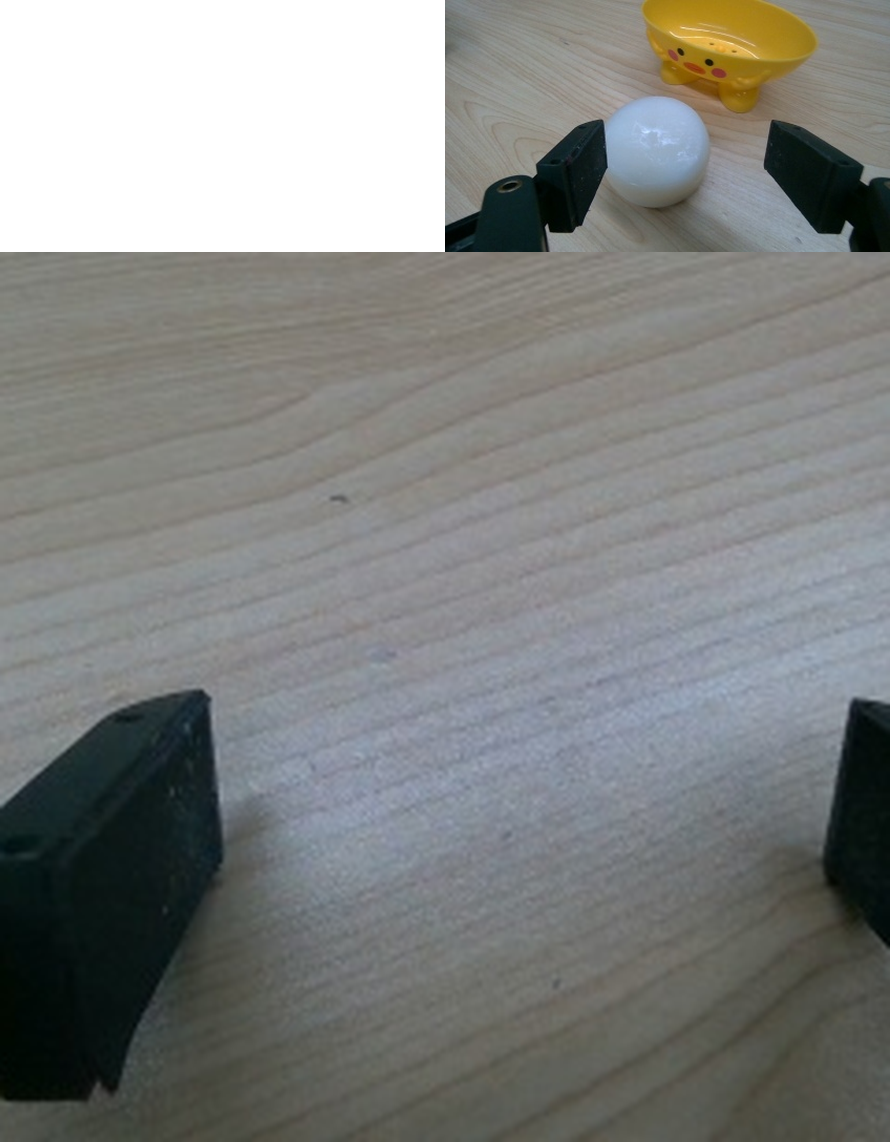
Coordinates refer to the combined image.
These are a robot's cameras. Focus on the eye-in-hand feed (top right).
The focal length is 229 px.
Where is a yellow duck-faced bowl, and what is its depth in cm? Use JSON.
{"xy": [728, 39], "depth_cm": 19.4}
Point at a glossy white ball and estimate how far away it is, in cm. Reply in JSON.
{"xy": [655, 150], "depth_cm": 12.2}
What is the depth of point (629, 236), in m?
0.133
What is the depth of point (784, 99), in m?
0.186
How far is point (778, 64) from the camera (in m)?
0.135
